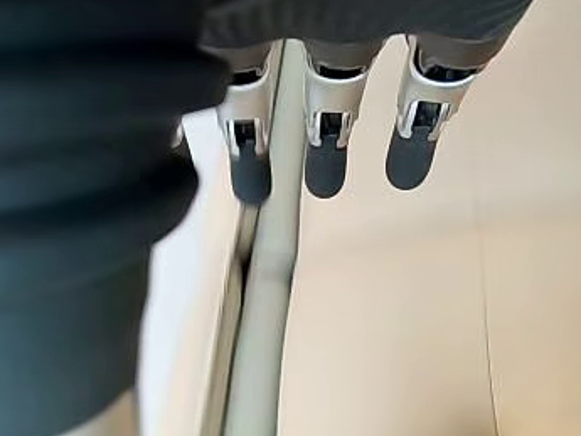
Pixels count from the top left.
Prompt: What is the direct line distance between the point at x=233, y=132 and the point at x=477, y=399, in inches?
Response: around 13.0 inches

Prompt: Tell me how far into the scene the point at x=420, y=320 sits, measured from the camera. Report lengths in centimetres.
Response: around 44.4 centimetres

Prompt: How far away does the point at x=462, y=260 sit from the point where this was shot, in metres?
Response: around 0.463 metres

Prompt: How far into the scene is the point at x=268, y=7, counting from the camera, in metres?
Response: around 0.072 metres

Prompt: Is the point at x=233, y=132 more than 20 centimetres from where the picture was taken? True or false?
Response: false

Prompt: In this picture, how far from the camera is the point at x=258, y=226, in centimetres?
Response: around 61.1 centimetres

